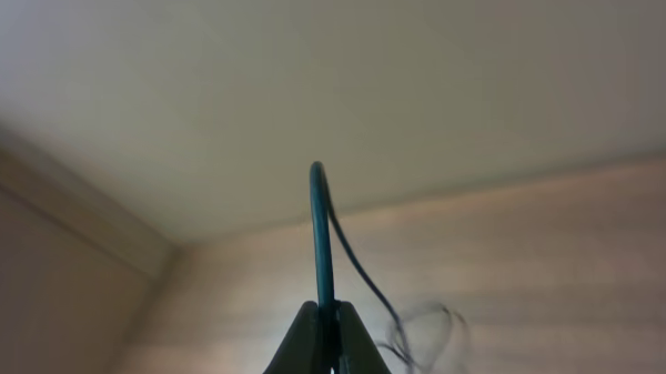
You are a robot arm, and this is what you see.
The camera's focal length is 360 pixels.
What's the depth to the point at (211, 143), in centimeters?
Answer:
It's roughly 67 centimeters from the lens.
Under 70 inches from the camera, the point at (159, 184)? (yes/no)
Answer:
Yes
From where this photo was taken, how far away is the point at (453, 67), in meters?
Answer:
Around 0.47 meters.
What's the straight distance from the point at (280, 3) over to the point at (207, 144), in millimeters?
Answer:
Around 323 millimeters, point to point.
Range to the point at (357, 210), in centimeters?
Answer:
It's about 74 centimeters away.
